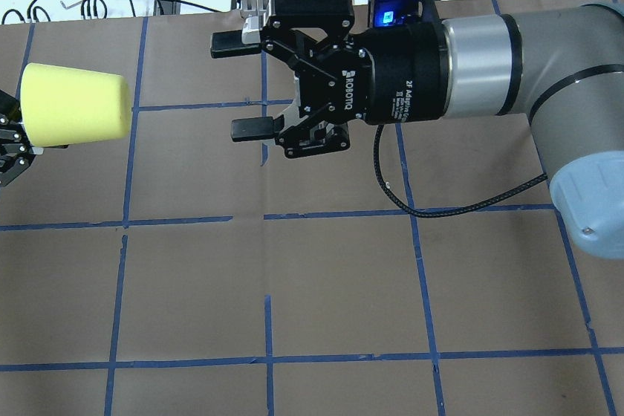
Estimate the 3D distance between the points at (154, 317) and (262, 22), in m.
0.566
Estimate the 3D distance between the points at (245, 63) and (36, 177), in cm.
45.3
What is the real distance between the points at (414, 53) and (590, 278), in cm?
63.0
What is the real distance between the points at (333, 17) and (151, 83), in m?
0.717
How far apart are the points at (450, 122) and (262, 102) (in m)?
0.346
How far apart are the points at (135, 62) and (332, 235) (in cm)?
53.2
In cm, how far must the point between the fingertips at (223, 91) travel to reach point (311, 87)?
7.3
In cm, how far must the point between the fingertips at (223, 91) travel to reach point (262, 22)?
7.6
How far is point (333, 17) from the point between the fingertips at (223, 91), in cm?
11.2
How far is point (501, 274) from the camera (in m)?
0.824
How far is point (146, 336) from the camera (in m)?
0.810
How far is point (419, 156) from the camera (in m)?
0.913
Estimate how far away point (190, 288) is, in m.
0.837
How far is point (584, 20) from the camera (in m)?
0.365
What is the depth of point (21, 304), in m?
0.837
